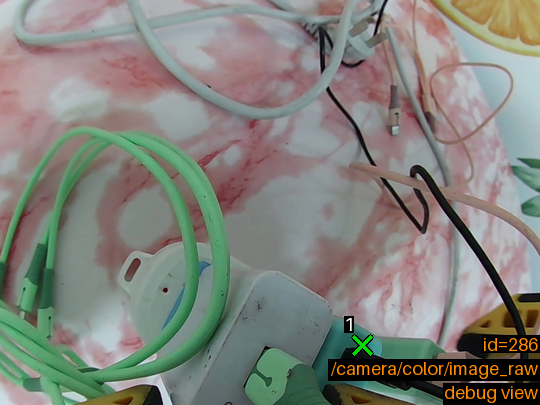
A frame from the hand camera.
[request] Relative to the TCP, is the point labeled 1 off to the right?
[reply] yes
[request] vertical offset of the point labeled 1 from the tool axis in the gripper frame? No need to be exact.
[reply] up 1 cm
